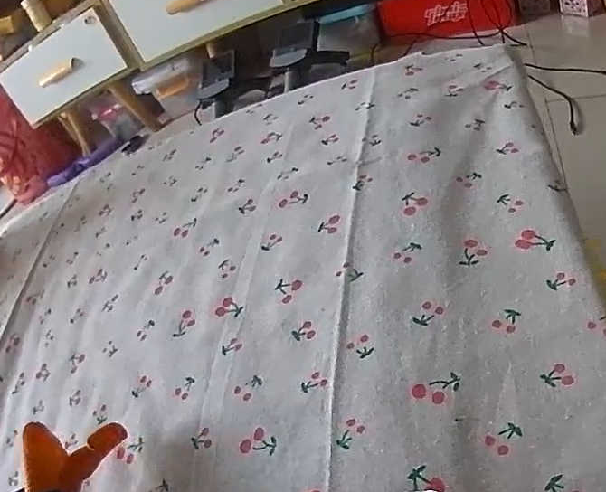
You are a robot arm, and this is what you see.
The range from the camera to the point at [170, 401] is 0.268 meters.
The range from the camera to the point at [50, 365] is 0.347 meters.
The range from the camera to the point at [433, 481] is 0.179 meters.
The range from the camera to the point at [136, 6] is 1.143 meters.
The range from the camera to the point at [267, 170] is 0.370 meters.
